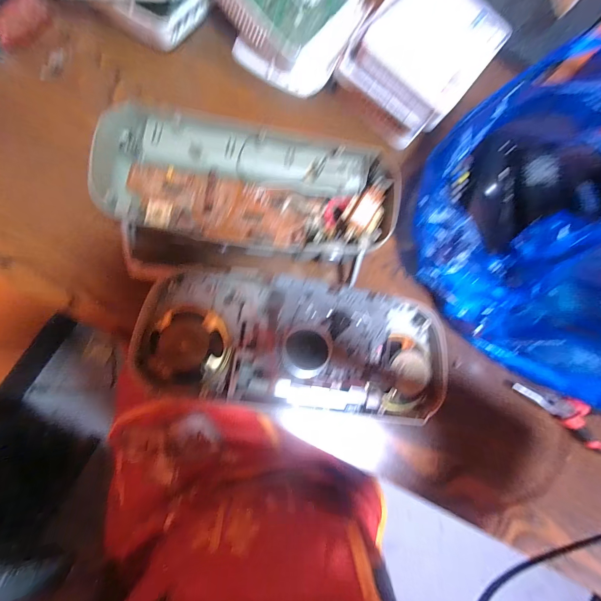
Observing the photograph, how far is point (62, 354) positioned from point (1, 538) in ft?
1.442

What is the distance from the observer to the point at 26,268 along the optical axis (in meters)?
0.268

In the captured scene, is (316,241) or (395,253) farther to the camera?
(395,253)

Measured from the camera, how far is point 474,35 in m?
0.348

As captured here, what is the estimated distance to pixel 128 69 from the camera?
1.057 feet

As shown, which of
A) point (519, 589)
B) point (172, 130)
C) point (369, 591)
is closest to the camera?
point (369, 591)

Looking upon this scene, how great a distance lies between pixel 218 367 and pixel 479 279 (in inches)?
11.34

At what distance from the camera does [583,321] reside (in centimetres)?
26.8

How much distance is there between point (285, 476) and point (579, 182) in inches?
20.43

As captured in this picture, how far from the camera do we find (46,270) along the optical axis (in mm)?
273

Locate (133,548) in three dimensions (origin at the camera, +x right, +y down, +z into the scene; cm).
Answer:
(-20.1, 29.7, 34.6)

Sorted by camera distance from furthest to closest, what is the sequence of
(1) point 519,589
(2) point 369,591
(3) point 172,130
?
1. (1) point 519,589
2. (3) point 172,130
3. (2) point 369,591

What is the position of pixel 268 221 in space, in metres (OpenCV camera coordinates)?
(-0.033, -0.081, 0.296)

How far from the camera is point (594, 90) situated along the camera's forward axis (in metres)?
0.265

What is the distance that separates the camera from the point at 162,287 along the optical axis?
253 millimetres

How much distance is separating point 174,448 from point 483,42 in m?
0.626

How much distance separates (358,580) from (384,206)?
1.039 ft

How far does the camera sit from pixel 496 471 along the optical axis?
0.311 meters

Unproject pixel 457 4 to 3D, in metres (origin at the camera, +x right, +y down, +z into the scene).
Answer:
(0.191, -0.360, 0.351)

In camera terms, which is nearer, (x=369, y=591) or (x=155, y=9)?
(x=369, y=591)

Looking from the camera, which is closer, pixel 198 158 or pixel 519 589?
pixel 198 158

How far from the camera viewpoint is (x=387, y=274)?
33.4cm

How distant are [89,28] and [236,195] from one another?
0.249 meters
